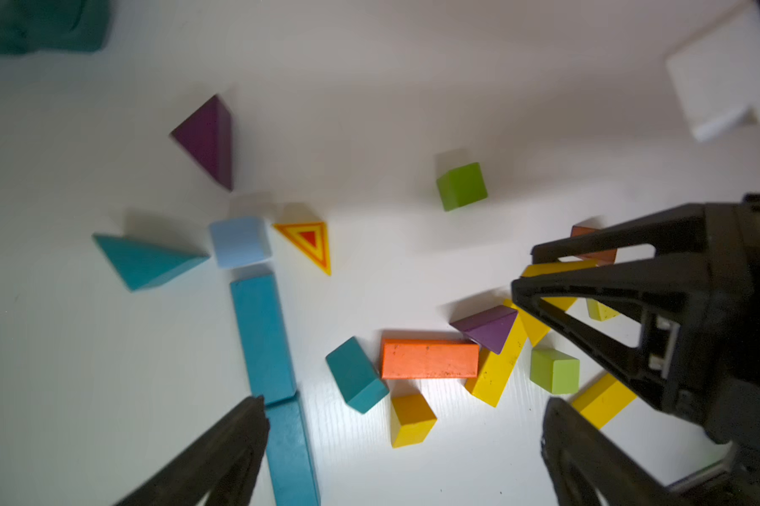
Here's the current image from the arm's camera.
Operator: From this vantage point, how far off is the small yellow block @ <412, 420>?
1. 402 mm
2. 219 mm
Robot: 2.
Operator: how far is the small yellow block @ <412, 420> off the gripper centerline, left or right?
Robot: right by 6 mm
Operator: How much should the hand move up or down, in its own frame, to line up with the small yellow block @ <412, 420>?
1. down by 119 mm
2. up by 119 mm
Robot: 1.
